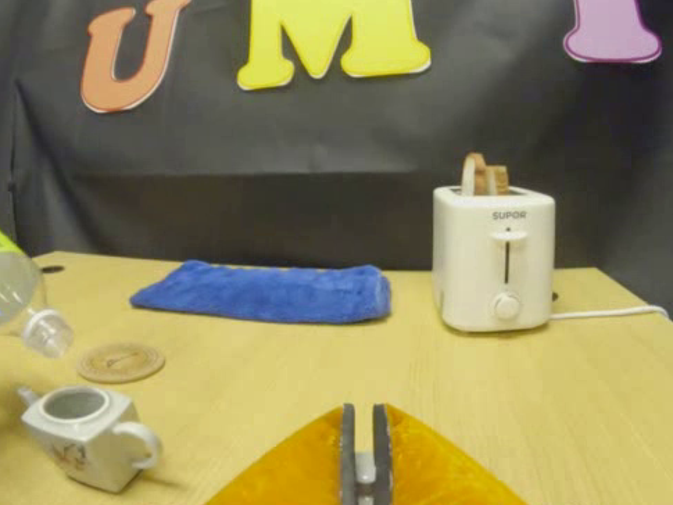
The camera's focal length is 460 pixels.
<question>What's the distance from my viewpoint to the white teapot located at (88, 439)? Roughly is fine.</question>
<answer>0.19 m</answer>
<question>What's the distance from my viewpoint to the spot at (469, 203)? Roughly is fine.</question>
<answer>0.44 m</answer>
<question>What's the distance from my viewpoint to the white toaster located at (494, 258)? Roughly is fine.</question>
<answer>0.44 m</answer>
